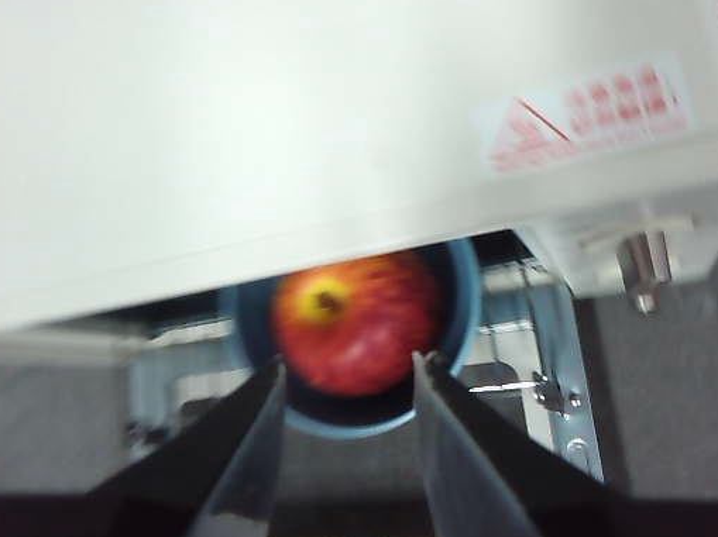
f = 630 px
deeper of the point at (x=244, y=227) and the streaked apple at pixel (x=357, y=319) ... The streaked apple at pixel (x=357, y=319).
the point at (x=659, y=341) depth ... 13.7 inches.
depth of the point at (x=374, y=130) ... 7.9 inches.
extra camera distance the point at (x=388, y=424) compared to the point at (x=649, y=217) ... 2.8 inches.
